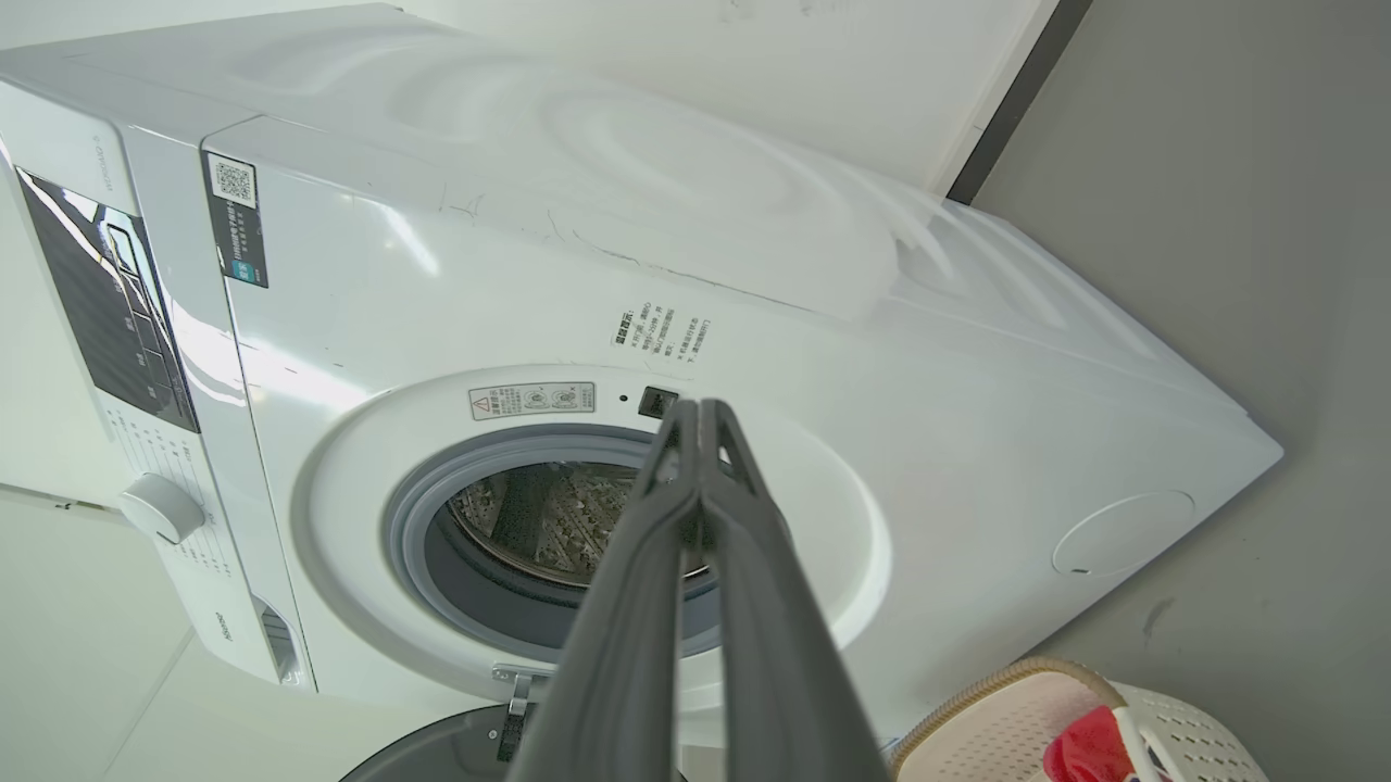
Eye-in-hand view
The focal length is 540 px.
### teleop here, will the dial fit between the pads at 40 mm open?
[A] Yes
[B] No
[B]

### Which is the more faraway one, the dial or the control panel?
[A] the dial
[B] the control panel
[A]

